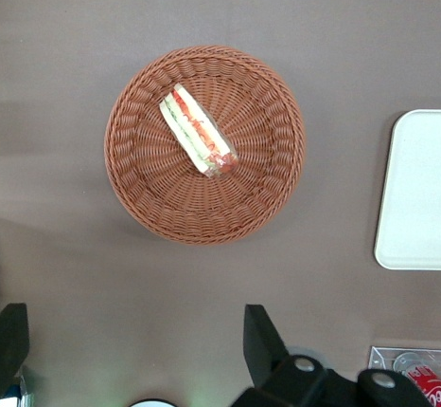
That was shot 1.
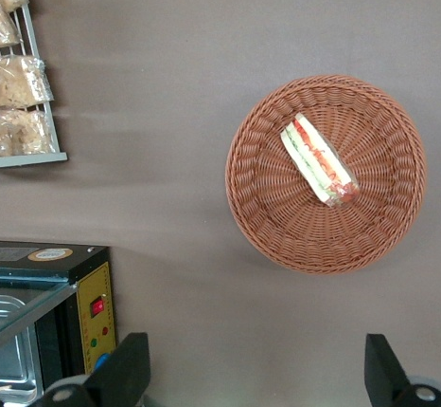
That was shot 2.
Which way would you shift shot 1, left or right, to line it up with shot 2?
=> Right.
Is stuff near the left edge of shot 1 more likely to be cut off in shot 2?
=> No.
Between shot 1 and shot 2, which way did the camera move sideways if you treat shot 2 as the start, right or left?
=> Right.
